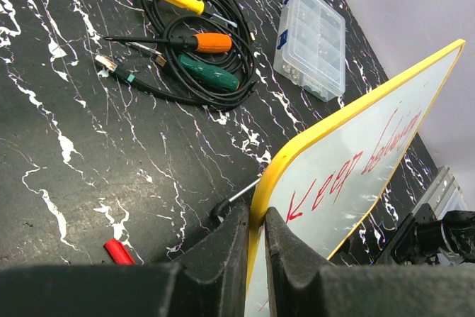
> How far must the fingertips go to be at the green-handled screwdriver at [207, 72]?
about 305 mm
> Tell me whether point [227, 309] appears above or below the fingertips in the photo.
below
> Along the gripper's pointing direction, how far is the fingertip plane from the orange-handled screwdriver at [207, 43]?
about 318 mm
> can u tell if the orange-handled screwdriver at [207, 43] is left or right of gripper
left
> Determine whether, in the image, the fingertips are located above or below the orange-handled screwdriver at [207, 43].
below
